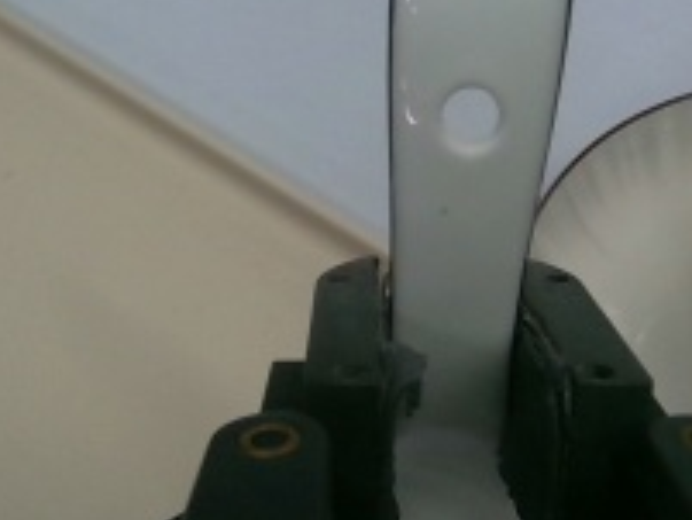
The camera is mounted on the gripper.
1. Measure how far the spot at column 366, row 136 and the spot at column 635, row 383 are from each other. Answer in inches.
around 8.2 in
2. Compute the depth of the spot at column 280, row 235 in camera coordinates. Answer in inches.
around 10.3 in
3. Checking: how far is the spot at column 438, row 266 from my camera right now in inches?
around 3.6 in
